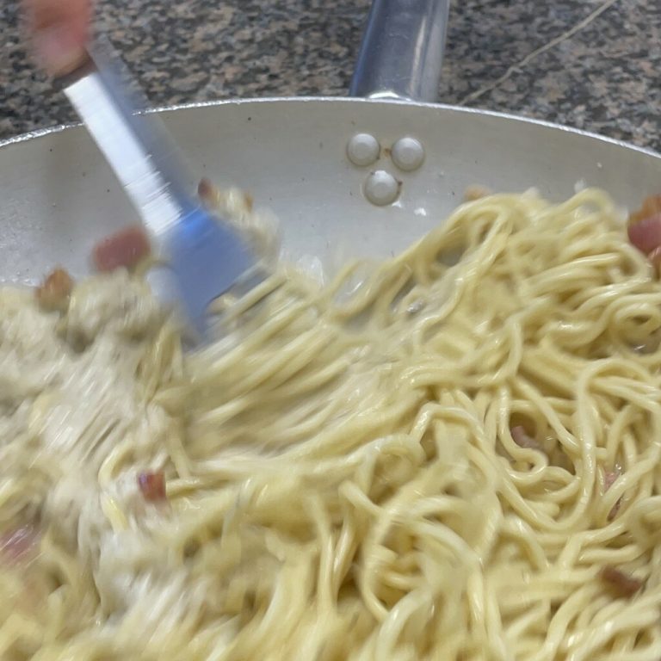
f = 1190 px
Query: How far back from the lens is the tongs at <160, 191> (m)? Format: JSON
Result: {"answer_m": 0.616}
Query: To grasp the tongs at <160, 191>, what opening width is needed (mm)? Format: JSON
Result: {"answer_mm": 32}
